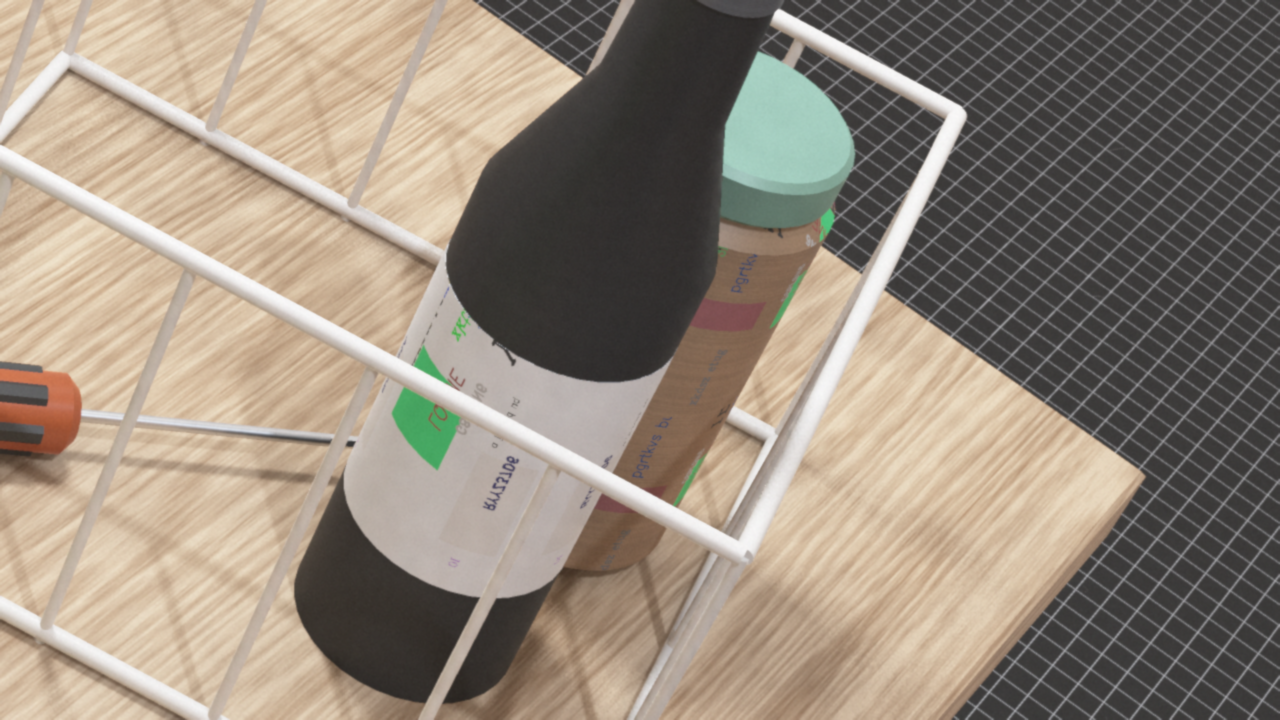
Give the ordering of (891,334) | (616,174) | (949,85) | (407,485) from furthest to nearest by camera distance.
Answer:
(949,85), (891,334), (407,485), (616,174)

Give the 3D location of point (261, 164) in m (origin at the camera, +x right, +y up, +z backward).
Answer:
(-0.108, 0.056, -1.072)

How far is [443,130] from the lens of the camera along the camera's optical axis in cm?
112.3

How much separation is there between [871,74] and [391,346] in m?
0.16

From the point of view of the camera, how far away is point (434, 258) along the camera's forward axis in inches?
42.15

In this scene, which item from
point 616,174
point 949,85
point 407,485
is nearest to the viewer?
point 616,174

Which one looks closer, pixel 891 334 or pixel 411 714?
pixel 411 714

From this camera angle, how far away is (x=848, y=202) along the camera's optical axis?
7.860ft

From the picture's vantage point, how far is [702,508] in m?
1.04

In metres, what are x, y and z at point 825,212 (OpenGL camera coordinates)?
(0.046, 0.037, -0.936)

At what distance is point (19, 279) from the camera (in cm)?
100.3

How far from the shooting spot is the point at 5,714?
2.919 feet

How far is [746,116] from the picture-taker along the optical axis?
931 mm

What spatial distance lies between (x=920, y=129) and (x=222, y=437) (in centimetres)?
153.9

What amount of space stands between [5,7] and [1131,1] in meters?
1.72

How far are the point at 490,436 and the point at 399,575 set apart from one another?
0.05m

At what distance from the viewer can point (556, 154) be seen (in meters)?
0.86

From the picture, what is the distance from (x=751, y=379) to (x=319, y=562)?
19.4 centimetres

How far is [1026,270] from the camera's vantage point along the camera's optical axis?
7.926 ft

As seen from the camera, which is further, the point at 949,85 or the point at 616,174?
the point at 949,85

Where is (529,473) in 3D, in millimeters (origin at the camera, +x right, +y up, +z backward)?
(-26, -27, -894)

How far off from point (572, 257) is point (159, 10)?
298 millimetres
